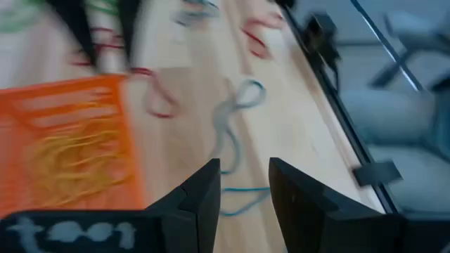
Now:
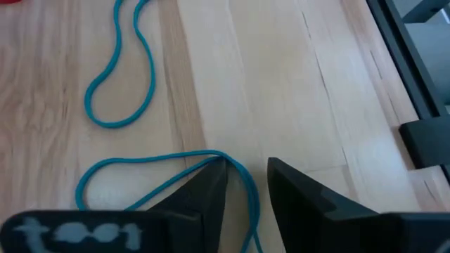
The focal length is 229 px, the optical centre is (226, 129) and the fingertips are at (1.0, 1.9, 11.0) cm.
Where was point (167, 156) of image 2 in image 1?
[249, 189]
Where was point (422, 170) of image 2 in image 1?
[364, 190]
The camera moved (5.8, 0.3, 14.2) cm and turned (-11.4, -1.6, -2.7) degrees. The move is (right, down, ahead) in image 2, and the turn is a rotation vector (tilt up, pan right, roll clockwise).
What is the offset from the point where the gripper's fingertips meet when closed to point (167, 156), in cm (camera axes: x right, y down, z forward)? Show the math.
In image 1: (249, 189)
Lens distortion: small
Without the rotation = (249, 189) rotated by (11.4, 1.6, 2.7) degrees = (253, 143)
Disparity in x = 253 - 167 = 86 px
Pixels from centre = 253 - 226 = 27 px
Depth = (focal length * move right - pixels from centre * move ahead) / disparity = (229 * 5.8 - 27 * 14.2) / 86 = (1328.2 - 383.4) / 86 = 944.8 / 86 = 11.0 cm
Right of the camera = (x - centre x) * depth / focal length = (167 - 226) * 11.0 / 229 = -2.8 cm
Down from the camera = (y - centre y) * depth / focal length = (156 - 129) * 11.0 / 229 = 1.3 cm
From the fingertips = (right, down, depth) - fingertips = (-2.8, 1.3, 11.0) - (1.0, 1.9, 11.0) = (-3.8, -0.6, 0.0) cm
If I closed now, would that point be between the fingertips? maybe
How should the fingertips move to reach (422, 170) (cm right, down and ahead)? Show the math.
In image 1: (364, 190)
Lens distortion: small
Without the rotation = (364, 190) rotated by (11.4, 1.6, 2.7) degrees = (366, 150)
Disparity in x = 366 - 422 = -56 px
Pixels from centre = 366 - 226 = 140 px
Depth = (focal length * move right - pixels from centre * move ahead) / disparity = (229 * 5.8 - 140 * 14.2) / (-56) = (1328.2 - 1988) / (-56) = -659.8 / (-56) = 11.8 cm
Right of the camera ~ 10.3 cm
Down from the camera ~ 2.2 cm
From the fingertips = (right, down, depth) - fingertips = (10.3, 2.2, 11.8) - (1.0, 1.9, 11.0) = (9.3, 0.3, 0.8) cm
If I closed now, would that point be between the fingertips? no
